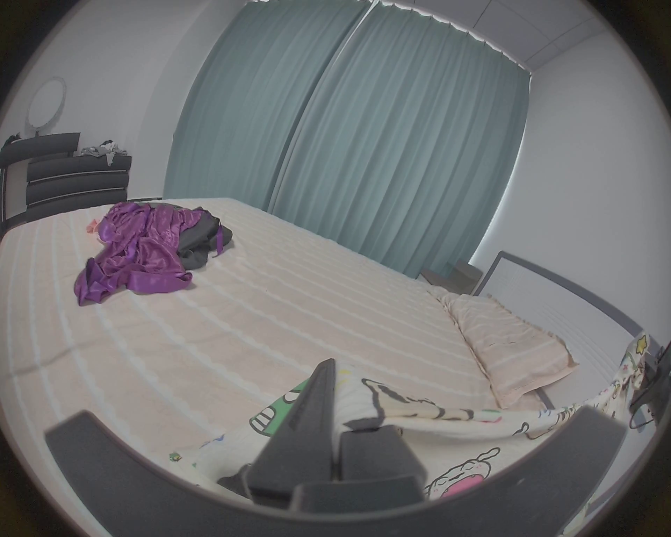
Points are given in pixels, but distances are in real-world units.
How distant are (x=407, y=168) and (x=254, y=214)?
1132 millimetres

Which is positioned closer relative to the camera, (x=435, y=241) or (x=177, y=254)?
(x=177, y=254)

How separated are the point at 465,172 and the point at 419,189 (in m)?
0.428

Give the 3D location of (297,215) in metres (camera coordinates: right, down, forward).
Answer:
(-0.296, -0.435, 1.433)

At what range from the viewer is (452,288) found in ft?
4.134

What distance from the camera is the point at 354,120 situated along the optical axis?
1128 millimetres

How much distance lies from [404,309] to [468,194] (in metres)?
1.230

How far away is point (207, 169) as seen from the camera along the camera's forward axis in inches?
56.97

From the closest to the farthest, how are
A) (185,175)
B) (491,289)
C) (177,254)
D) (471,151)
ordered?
(177,254), (491,289), (471,151), (185,175)

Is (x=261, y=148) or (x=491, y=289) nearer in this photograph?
(x=491, y=289)

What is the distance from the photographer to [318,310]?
453 mm

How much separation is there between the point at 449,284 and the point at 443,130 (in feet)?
4.025

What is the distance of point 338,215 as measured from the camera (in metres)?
1.383

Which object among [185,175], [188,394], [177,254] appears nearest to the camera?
[188,394]

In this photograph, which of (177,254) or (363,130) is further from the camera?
(363,130)

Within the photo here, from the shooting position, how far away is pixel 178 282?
29.8cm

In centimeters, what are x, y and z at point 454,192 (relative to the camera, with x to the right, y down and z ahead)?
(95.1, -60.0, 120.2)

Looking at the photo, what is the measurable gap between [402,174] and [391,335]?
1.211 meters

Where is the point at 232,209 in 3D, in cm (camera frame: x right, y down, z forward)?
(-60.3, -34.9, 96.8)

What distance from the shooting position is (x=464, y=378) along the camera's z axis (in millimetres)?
381

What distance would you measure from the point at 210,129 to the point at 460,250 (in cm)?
262.0

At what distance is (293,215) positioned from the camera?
4.718 ft

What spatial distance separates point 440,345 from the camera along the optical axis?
50.2cm
